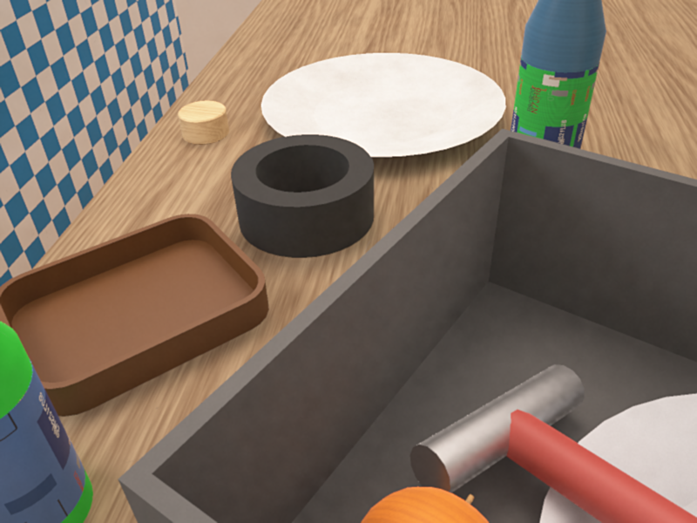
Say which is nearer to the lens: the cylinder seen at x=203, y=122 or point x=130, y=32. cylinder seen at x=203, y=122
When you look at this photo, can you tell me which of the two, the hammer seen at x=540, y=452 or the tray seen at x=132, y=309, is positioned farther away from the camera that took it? tray
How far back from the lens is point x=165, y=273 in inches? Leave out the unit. 19.0
